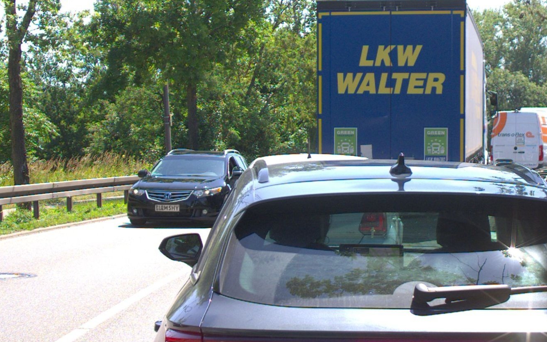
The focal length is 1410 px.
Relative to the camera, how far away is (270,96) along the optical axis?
58.1 metres

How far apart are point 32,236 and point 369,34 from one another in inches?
260

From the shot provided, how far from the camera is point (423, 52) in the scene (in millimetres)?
23983

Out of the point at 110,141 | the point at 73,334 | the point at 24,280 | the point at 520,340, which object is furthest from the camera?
the point at 110,141

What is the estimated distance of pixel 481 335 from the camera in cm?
397

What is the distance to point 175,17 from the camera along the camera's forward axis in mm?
37756

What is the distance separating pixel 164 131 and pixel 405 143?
29501mm

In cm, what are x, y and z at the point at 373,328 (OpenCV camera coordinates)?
(28, 44, 395)

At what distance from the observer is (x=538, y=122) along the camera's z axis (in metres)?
50.9

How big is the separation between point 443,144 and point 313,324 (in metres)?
20.2

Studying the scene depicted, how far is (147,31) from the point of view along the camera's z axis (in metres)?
39.6

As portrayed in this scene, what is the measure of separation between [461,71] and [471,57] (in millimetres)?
325

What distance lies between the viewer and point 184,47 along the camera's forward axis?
40.0 metres

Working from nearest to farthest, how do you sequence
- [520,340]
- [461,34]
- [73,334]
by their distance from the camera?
[520,340] < [73,334] < [461,34]

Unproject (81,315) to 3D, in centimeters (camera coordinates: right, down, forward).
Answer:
(-173, 130, 1276)

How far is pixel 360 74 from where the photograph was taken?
24.2 meters

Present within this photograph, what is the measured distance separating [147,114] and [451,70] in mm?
31914

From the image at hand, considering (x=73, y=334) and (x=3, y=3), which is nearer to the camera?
(x=73, y=334)

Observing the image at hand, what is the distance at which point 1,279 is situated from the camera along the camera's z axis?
15.6 metres

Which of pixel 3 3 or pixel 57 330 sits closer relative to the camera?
pixel 57 330

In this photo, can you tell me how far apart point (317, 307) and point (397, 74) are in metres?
20.3

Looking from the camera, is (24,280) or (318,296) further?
(24,280)

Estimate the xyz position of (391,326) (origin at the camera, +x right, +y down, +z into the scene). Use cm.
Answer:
(34, 44, 403)
